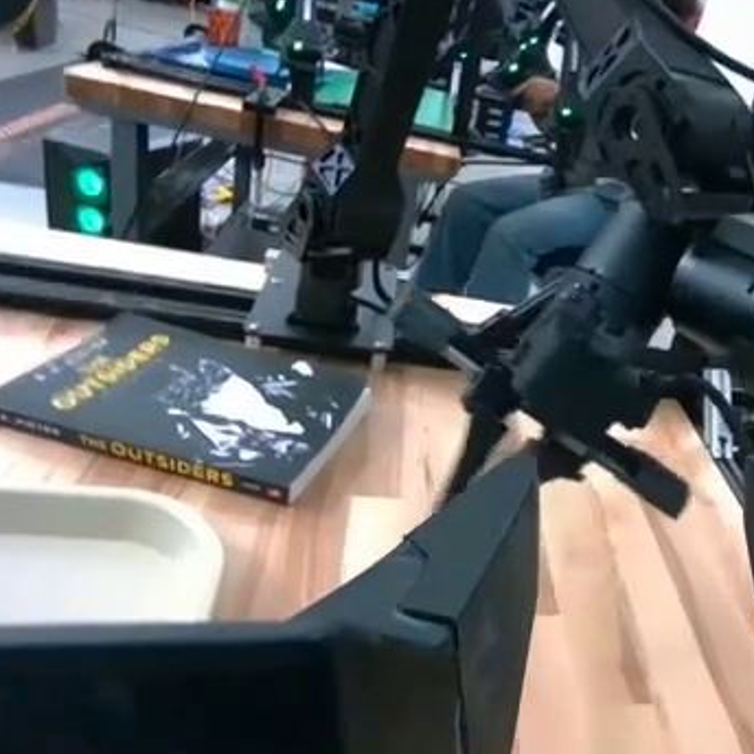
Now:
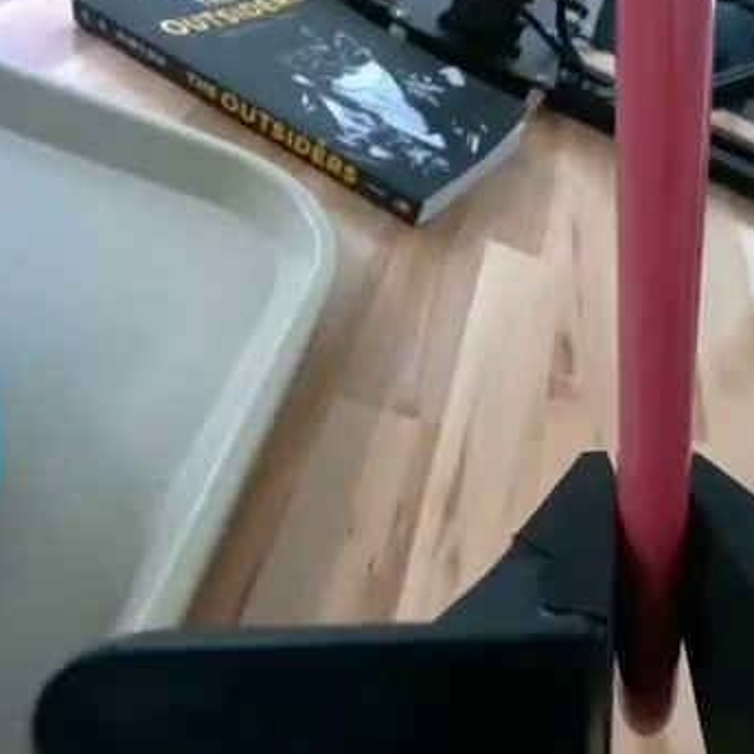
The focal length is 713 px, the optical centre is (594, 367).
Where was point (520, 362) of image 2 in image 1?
hidden
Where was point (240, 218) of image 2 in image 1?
[139, 545]
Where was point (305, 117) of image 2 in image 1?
[182, 444]
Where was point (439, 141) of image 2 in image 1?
[298, 428]
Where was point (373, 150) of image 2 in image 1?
[243, 453]
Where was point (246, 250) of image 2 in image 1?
[148, 571]
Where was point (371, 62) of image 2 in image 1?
[232, 377]
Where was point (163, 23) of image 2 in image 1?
[54, 400]
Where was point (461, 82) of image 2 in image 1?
[310, 371]
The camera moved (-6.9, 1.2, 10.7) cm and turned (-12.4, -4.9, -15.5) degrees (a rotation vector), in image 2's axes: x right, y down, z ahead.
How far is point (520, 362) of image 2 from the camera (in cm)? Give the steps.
Same point in image 1: hidden, so can't triangulate
Depth ≈ 34.3 cm
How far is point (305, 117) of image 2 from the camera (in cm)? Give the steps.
Same point in image 1: (182, 444)
Lens distortion: small
With the camera's turn undone = (182, 444) rotated by (12.4, 4.9, 15.5) degrees = (268, 189)
Shift in y = 189 − 117 = 72 px
Pixels from centre = 189 − 367 = -178 px
Depth = (focal length × move down − pixels from centre × move ahead) ÷ shift = (713 × 1.2 − (-178) × 10.7) ÷ 72 = (855.6 − (-1904.6)) ÷ 72 = 2760.2 ÷ 72 = 38.3 cm
